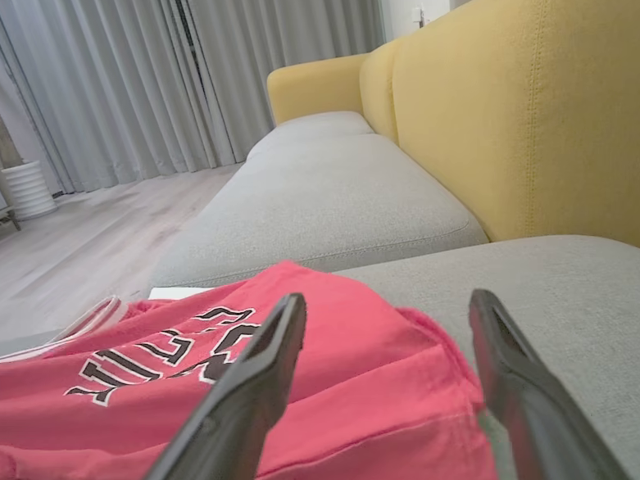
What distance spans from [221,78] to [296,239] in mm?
3240

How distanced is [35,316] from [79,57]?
2.73m

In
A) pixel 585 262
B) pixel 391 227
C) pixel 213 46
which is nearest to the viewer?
pixel 585 262

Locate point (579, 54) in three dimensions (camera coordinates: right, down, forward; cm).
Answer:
(32.1, -23.3, 47.3)

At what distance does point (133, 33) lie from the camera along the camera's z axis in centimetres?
342.2

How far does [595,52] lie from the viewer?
470mm

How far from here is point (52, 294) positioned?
1.66 m

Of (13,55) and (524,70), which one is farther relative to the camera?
(13,55)

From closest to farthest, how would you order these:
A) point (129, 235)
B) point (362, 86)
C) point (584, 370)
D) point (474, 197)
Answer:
1. point (584, 370)
2. point (474, 197)
3. point (129, 235)
4. point (362, 86)

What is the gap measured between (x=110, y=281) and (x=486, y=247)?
156.1cm

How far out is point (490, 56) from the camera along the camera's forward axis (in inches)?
22.93

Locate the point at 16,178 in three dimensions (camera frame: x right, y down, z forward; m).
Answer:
(-1.990, -0.401, 2.983)

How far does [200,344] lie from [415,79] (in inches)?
39.81

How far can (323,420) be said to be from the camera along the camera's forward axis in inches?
8.70

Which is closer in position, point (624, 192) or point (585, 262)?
point (585, 262)

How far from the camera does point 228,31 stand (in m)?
3.41

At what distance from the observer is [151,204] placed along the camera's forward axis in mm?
2790

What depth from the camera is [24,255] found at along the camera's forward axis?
7.453 feet

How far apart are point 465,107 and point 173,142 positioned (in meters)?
3.37

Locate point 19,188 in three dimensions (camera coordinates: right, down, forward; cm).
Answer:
(-199.2, -33.3, 300.5)

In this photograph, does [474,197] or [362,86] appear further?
[362,86]

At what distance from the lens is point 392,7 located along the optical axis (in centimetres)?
276.3

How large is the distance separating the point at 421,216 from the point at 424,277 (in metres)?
0.27
